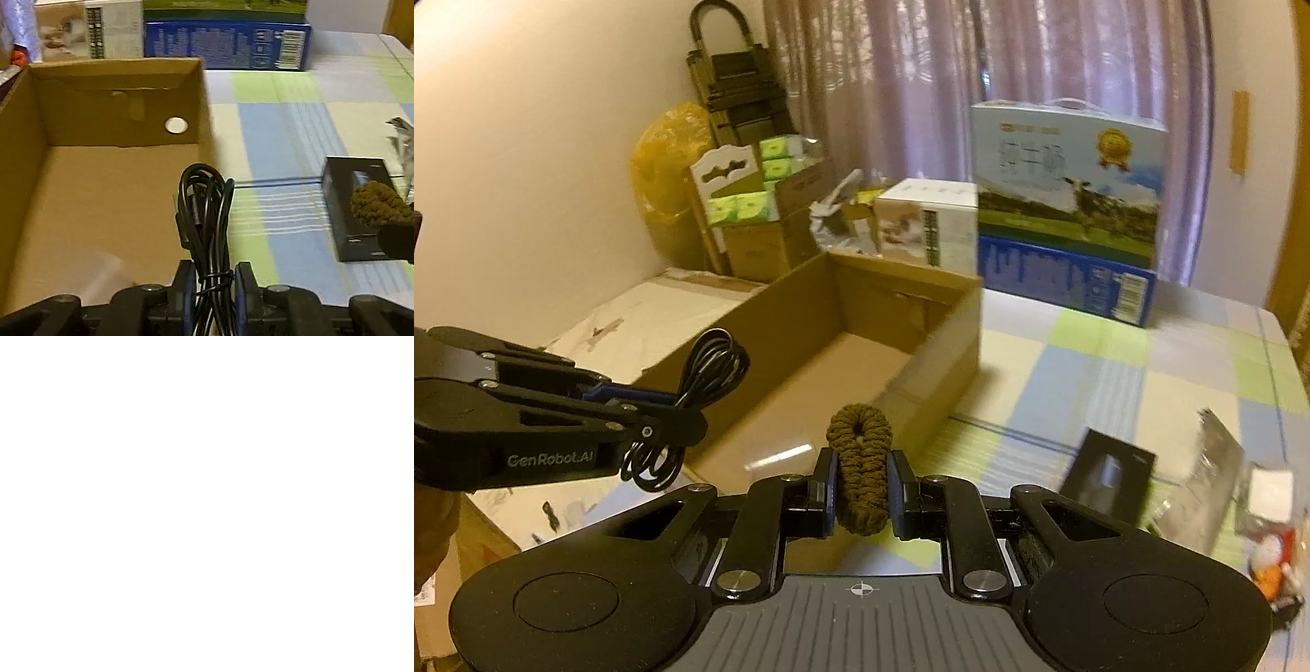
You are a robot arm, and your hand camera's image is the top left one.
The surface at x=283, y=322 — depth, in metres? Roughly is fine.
0.09 m

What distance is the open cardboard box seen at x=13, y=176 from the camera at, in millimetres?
395 mm

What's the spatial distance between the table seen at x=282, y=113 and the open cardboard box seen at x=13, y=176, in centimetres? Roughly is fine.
39 cm

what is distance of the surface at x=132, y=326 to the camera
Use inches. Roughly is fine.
3 in

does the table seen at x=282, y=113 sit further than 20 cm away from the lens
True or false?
true

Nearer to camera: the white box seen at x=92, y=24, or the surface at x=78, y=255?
the surface at x=78, y=255

